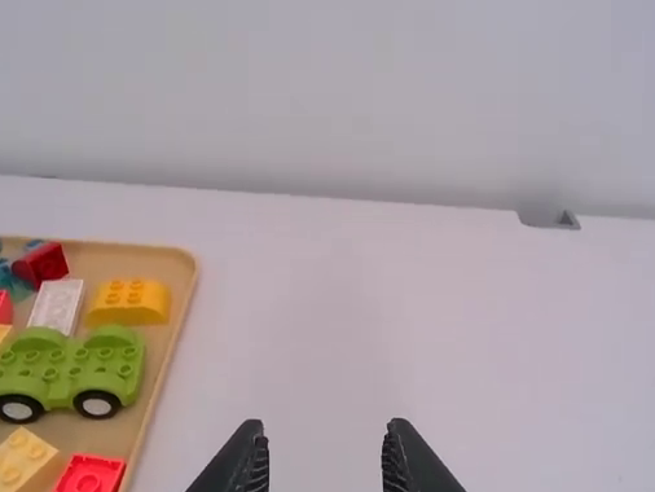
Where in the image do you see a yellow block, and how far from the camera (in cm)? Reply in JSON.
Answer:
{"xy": [130, 301], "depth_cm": 38.7}

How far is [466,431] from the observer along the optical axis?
343 mm

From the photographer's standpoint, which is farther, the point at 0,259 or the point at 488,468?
the point at 0,259

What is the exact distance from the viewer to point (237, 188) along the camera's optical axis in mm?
593

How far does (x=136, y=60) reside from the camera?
0.513m

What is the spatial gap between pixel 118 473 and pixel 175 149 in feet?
1.223

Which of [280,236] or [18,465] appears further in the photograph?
[280,236]

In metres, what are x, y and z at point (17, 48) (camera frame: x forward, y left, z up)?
(0.506, 0.311, 0.198)

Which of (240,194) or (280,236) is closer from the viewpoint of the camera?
(280,236)

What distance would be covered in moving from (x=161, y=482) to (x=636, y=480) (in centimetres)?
30.2

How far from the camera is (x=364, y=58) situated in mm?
511

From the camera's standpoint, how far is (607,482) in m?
0.320

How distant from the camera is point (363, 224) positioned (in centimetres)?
53.3

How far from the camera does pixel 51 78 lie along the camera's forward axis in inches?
20.58

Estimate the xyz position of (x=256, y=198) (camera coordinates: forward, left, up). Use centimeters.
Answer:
(55.9, 7.8, 5.2)

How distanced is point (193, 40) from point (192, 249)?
0.678 ft

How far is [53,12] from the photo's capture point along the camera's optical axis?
1.602ft

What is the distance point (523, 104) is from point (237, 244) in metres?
0.332
